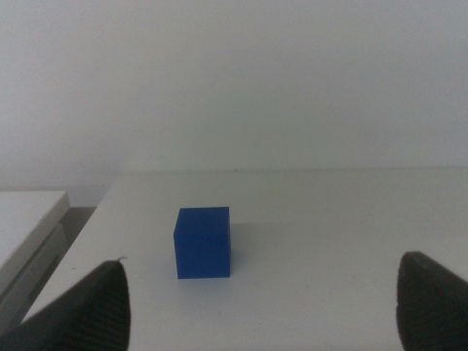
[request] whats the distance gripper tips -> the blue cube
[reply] 0.292 m away.
